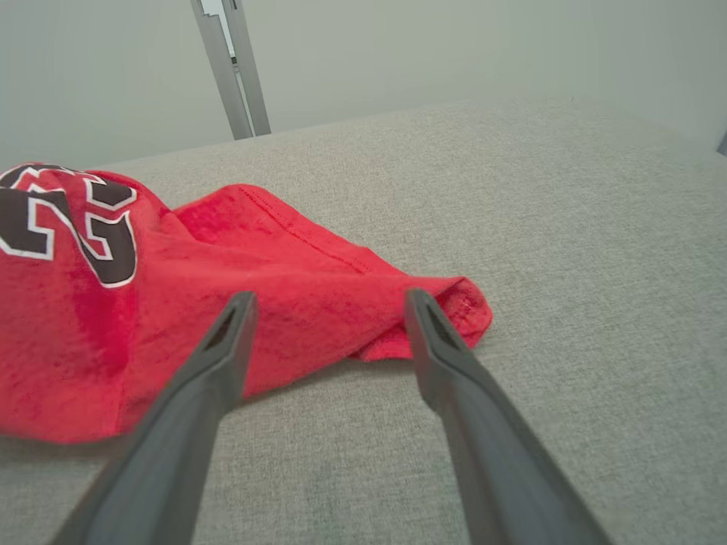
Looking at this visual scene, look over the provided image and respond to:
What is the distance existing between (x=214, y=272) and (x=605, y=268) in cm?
20.9

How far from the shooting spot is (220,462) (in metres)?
0.155

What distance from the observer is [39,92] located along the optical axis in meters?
0.576

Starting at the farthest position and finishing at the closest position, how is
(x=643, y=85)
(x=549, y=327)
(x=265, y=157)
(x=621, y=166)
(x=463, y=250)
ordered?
1. (x=643, y=85)
2. (x=265, y=157)
3. (x=621, y=166)
4. (x=463, y=250)
5. (x=549, y=327)

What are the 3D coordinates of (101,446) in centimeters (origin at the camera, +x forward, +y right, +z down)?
(15.7, -12.1, 8.1)

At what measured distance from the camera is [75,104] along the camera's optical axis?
0.602 meters

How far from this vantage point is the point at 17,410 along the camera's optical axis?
0.431 ft

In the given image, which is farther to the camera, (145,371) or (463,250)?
(463,250)

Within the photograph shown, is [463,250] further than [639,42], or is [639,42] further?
[639,42]

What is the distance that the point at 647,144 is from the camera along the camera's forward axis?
0.333 meters

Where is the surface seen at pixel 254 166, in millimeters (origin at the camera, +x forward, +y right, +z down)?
(342, -103, -100)

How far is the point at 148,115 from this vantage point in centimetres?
64.1

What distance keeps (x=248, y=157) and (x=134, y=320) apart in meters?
0.253

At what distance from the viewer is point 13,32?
515mm

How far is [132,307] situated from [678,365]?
0.817 feet

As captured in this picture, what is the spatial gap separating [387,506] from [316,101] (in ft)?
2.269

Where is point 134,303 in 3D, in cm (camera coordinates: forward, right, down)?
(15.2, -10.0, 1.4)

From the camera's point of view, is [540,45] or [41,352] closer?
[41,352]

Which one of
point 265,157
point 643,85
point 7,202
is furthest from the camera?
point 643,85

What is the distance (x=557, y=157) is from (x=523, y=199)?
0.075m

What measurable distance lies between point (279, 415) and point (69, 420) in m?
0.089

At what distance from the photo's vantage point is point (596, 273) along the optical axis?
219mm

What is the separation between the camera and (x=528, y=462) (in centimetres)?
6.4
